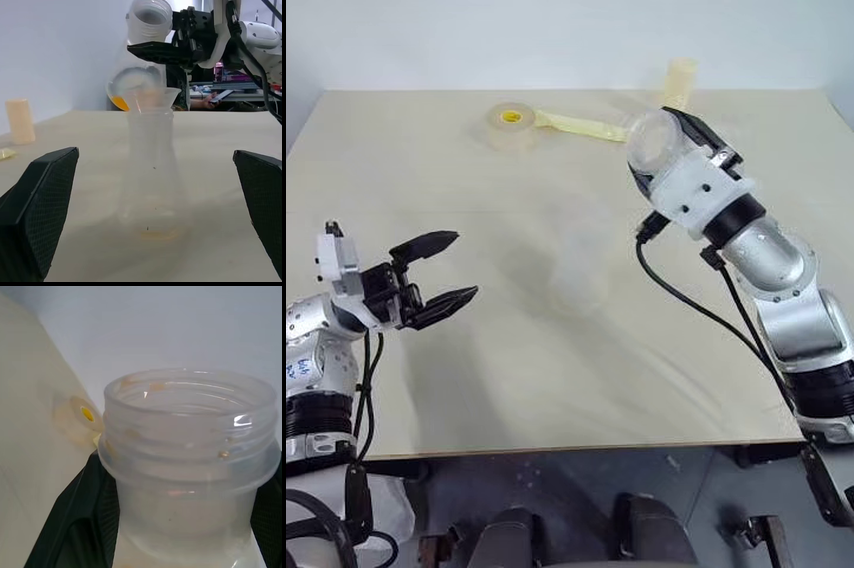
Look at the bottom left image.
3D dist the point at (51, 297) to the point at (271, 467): 0.991 m
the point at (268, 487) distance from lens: 0.065 m
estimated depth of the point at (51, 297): 0.853 m
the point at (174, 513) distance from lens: 0.070 m
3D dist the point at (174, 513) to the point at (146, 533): 0.016 m
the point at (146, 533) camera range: 0.079 m
